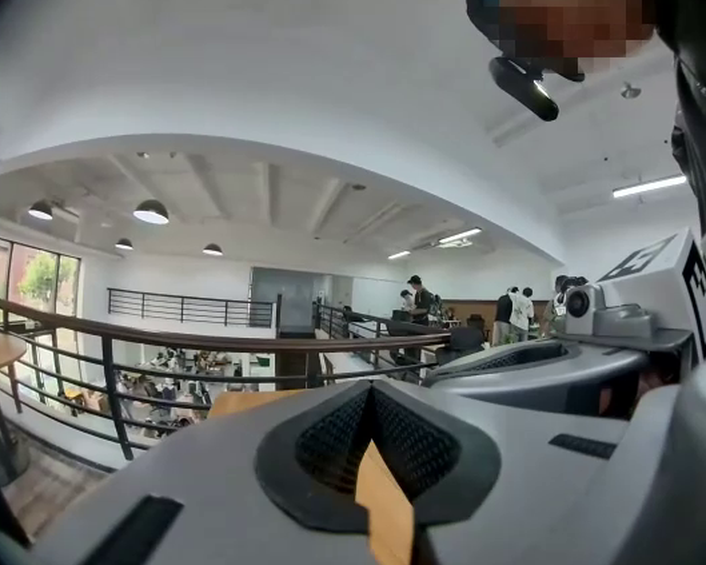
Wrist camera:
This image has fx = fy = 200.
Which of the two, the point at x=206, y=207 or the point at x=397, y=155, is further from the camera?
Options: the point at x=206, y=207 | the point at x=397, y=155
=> the point at x=206, y=207
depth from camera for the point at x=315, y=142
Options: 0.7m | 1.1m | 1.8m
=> 1.1m
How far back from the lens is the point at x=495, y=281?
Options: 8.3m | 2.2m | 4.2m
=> 4.2m
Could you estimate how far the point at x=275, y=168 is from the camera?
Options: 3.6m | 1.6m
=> 3.6m
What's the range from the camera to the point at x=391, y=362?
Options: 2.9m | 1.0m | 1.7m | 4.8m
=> 2.9m
